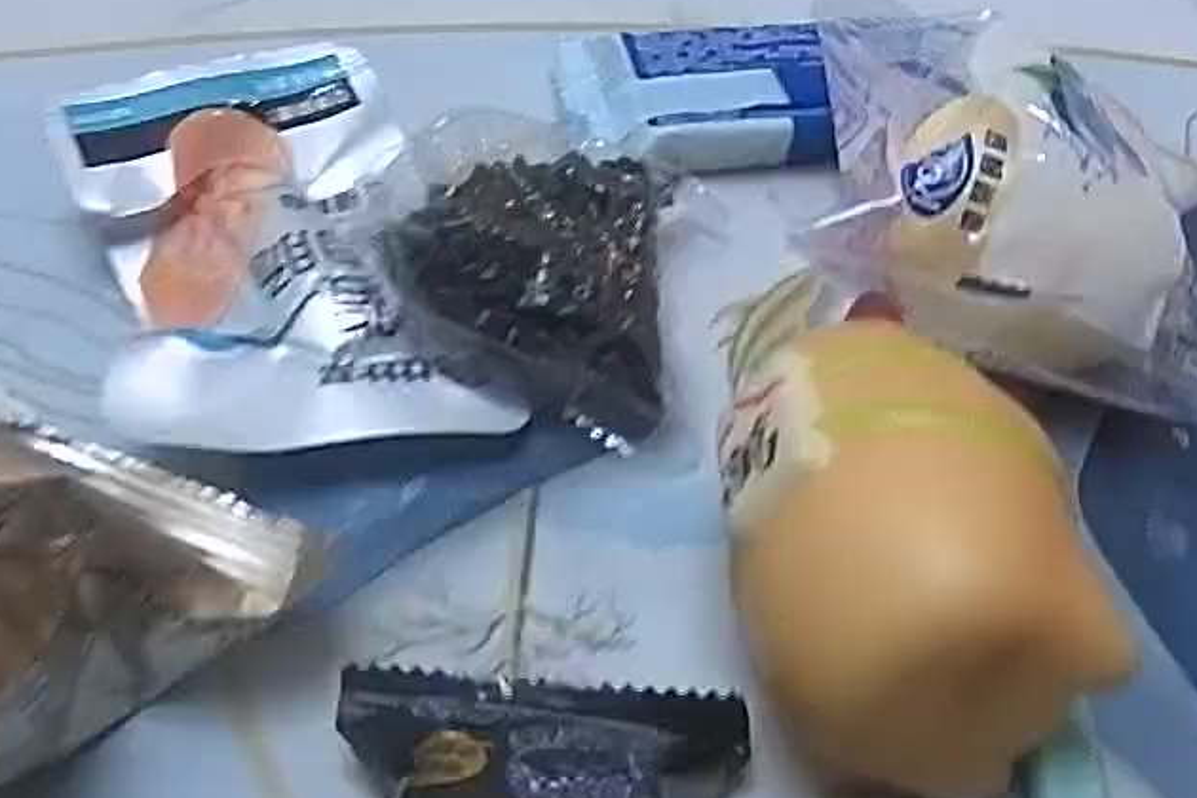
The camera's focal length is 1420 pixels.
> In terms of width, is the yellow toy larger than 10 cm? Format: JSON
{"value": false}
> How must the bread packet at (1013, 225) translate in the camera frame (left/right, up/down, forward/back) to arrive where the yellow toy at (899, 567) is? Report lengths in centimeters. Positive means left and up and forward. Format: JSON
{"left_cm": 3.4, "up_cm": -5.4, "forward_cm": -4.8}
